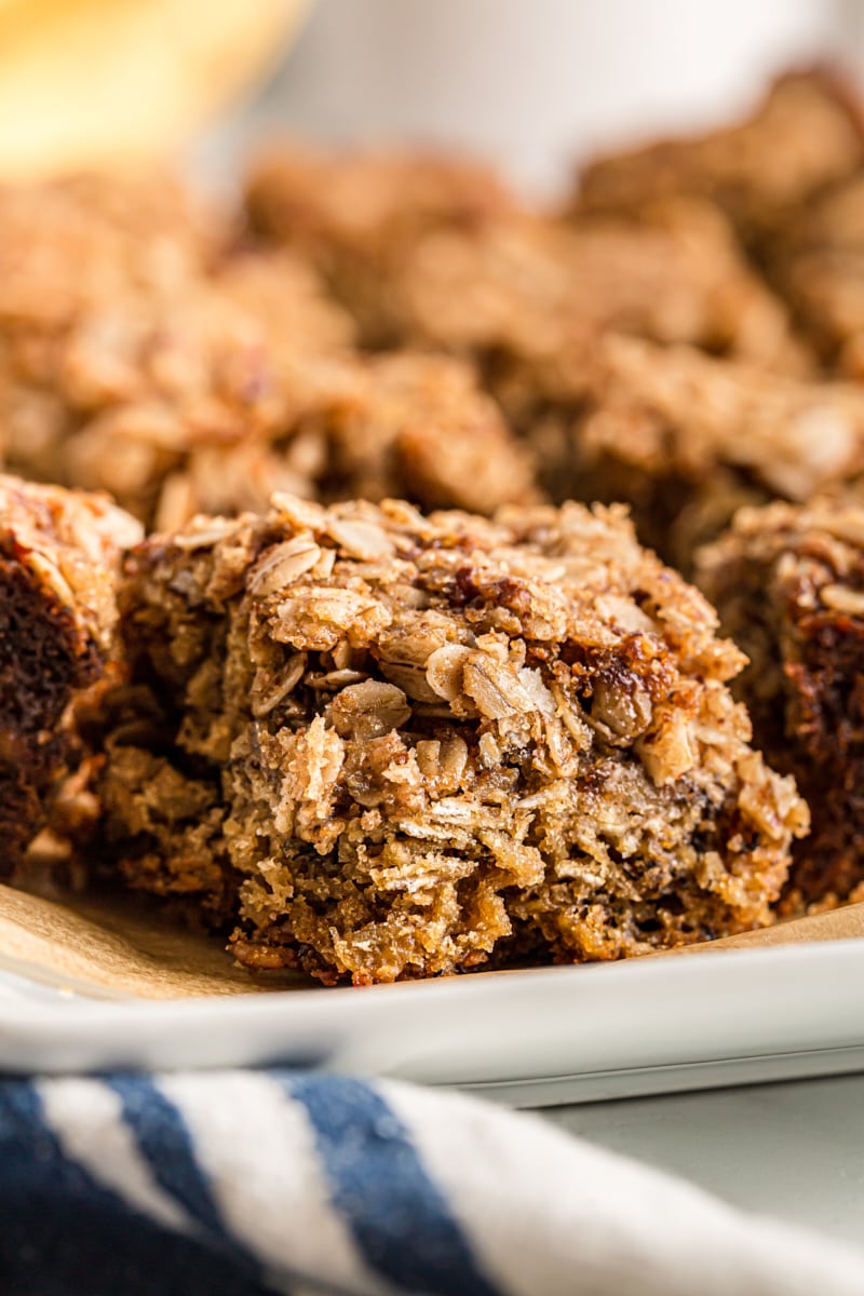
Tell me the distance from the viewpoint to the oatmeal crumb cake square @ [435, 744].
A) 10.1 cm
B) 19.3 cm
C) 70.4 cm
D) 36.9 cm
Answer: B
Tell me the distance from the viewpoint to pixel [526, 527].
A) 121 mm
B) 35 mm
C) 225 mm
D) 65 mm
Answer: C
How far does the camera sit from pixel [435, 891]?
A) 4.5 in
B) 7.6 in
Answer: B
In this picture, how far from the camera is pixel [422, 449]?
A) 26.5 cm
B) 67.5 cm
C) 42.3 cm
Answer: A
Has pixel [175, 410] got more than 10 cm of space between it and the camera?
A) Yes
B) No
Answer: A
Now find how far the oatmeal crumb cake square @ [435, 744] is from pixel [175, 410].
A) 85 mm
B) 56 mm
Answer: A
